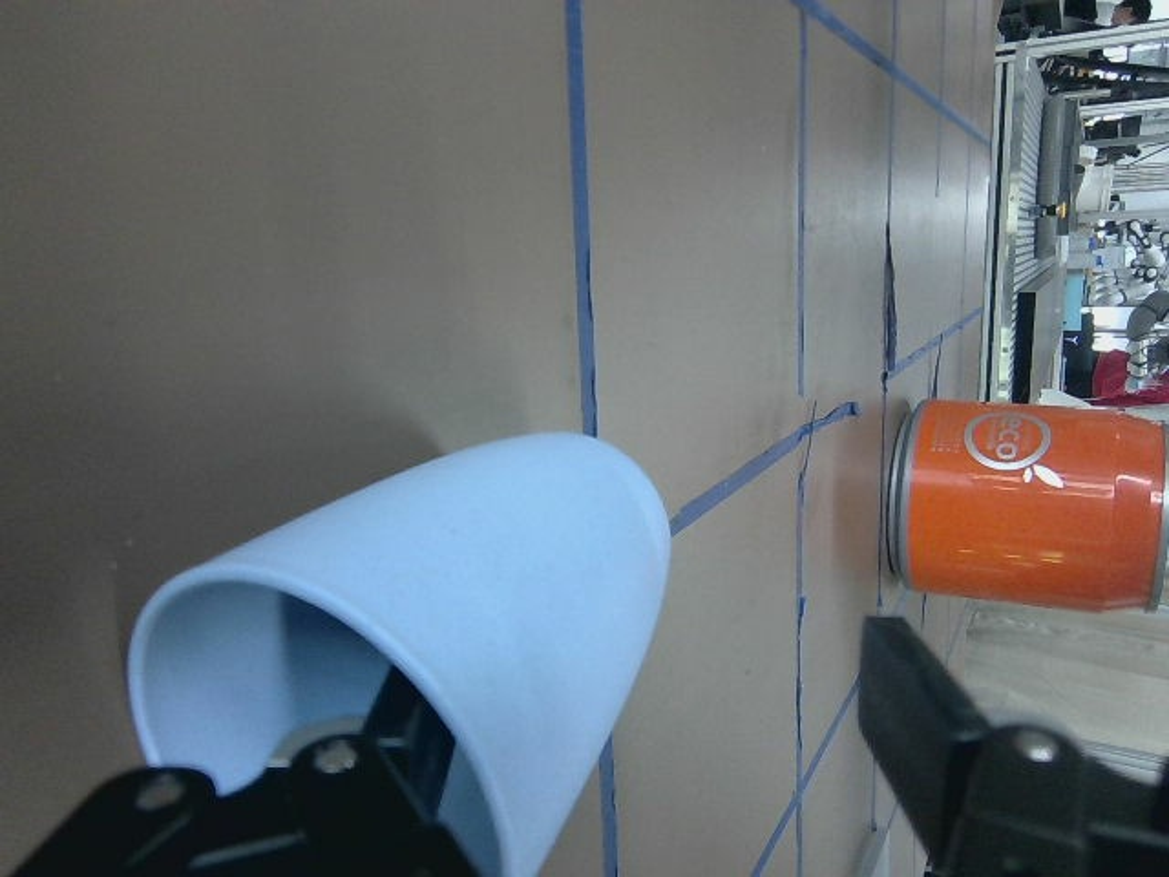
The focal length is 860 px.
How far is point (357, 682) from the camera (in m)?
0.123
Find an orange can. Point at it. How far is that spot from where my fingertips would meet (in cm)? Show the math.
Where the fingertips would meet: pixel (660, 642), depth ≈ 15.9 cm
Orange can: pixel (1020, 503), depth ≈ 69.0 cm
Forward = object depth − fingertip depth = 69.0 − 15.9 = 53.1 cm
Right of the fingertips ≈ 32.9 cm
Down from the fingertips ≈ 1.6 cm
Straight-line distance = √(forward² + right² + down²) = √(53.1² + 32.9² + 1.6²) = 62.5 cm
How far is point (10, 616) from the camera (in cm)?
13.7
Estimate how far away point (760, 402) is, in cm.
44.2
